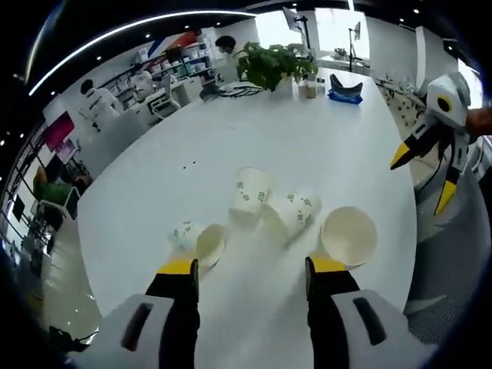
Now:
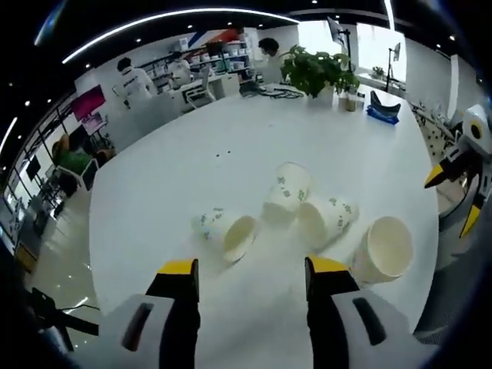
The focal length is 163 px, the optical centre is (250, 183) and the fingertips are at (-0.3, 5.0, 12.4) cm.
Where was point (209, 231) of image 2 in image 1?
[183, 243]
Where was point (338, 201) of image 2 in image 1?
[296, 197]
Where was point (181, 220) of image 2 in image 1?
[159, 236]
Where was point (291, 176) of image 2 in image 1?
[250, 180]
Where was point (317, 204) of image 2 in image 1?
[275, 203]
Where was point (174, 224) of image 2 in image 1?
[154, 240]
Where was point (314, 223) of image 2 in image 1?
[276, 222]
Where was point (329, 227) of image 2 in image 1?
[289, 225]
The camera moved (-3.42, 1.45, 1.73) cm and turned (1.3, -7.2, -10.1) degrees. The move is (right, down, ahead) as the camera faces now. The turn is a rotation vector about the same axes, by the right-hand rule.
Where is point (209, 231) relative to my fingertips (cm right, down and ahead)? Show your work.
In image 1: (183, 243)
Lens distortion: too large to triangulate
Depth by eye ≈ 21.1 cm
Right of the camera ≈ -5.5 cm
Down from the camera ≈ 6.5 cm
Offset = (right, down, depth) - fingertips = (-5.5, 6.5, 21.1) - (-0.3, 5.0, 12.4) = (-5.2, 1.5, 8.7) cm
Between the fingers? no
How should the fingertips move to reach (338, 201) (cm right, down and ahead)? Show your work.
In image 1: (296, 197)
Lens distortion: too large to triangulate
Depth by eye ≈ 21.3 cm
Right of the camera ≈ 12.9 cm
Down from the camera ≈ 2.7 cm
Offset = (right, down, depth) - fingertips = (12.9, 2.7, 21.3) - (-0.3, 5.0, 12.4) = (13.2, -2.3, 8.9) cm
Between the fingers? no
